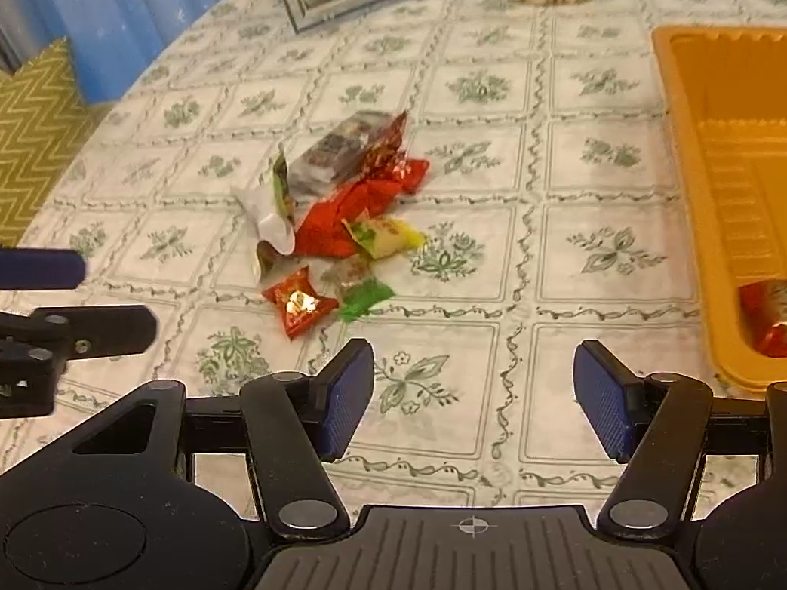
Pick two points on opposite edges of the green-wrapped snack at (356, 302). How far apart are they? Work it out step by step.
Actual size ~ 3.0 cm
Edges: (339, 313), (385, 284)
Size in pixels = sqrt((385 - 339)**2 + (313 - 284)**2) = 54 px
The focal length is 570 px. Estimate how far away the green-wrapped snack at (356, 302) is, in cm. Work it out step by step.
Distance = focal length * actual size / size in pixels = 570 * 3.0 / 54 = 31.7 cm
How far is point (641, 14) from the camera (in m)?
0.504
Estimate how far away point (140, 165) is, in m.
0.457
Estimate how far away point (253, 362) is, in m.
0.285
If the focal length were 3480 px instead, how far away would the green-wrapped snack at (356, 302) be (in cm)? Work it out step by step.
Distance = focal length * actual size / size in pixels = 3480 * 3.0 / 54 = 193.3 cm
